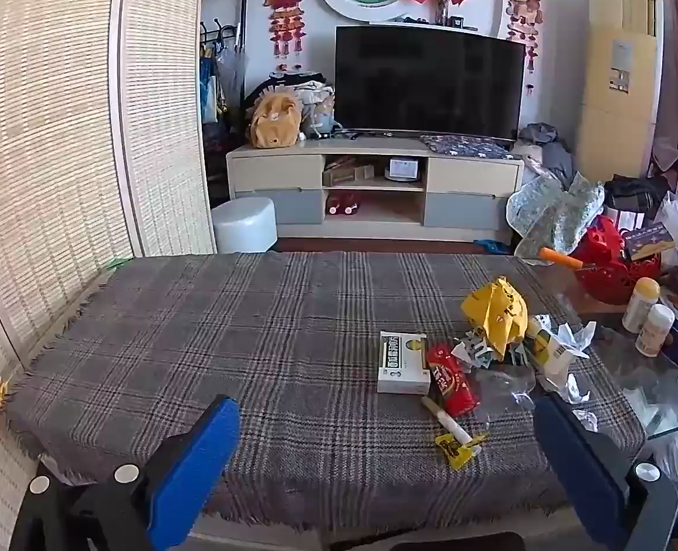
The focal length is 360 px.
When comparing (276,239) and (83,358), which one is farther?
(276,239)

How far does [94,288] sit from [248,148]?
123.0cm

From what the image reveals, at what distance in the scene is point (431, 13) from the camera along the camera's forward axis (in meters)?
1.686

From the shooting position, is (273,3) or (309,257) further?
(273,3)

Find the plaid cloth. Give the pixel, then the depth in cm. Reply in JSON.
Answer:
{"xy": [272, 328], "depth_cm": 56.3}

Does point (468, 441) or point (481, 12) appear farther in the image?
point (481, 12)

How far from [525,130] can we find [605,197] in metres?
0.639

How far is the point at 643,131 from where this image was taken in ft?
4.305

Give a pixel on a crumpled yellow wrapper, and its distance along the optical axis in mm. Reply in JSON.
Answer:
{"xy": [495, 317], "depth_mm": 410}

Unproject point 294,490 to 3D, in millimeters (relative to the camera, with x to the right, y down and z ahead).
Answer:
(-55, 231, 342)

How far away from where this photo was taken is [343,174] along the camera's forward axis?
5.864 feet

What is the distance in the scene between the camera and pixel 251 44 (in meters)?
1.864

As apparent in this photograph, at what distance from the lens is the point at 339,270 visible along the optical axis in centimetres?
72.7

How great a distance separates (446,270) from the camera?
2.353ft

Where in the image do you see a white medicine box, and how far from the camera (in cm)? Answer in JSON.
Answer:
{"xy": [404, 364], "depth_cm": 44.6}

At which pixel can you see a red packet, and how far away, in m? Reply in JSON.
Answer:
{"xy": [451, 381], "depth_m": 0.400}

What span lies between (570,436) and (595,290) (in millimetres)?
664

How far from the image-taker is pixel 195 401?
0.428m

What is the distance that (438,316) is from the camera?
578mm

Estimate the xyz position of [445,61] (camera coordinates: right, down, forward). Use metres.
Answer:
(0.556, -1.226, 1.725)

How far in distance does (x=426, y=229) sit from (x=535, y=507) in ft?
5.001

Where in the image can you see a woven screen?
[37,152]
